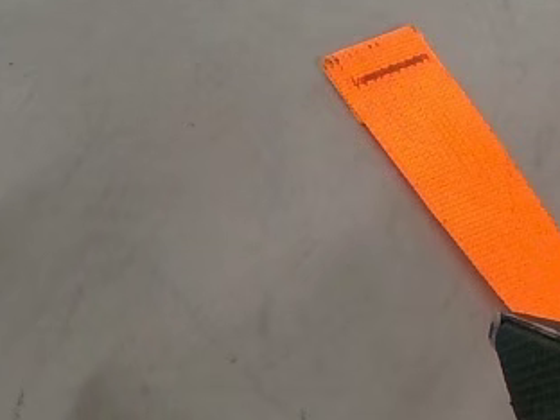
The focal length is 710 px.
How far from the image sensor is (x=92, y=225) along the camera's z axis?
134 mm

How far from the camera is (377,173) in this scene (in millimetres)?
151

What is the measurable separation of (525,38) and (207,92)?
76 mm

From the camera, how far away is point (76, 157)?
0.14 metres

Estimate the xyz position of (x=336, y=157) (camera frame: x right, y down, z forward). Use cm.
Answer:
(1.1, -1.1, 15.2)

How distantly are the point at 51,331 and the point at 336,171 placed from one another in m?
0.07

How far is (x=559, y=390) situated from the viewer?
8.9cm

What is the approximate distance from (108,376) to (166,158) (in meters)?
0.05

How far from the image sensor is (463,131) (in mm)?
159

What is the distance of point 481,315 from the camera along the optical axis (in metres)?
0.14

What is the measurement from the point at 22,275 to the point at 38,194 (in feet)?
0.06

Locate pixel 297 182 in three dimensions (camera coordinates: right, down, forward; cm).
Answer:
(0.3, -0.5, 14.7)

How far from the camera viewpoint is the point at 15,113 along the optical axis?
0.471 feet

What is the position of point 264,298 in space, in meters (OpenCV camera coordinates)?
(-0.003, 0.017, 0.133)

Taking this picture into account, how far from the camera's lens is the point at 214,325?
129 millimetres

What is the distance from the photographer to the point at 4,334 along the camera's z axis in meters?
0.12

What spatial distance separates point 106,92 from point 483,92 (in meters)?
0.08

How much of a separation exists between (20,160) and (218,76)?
1.84 inches
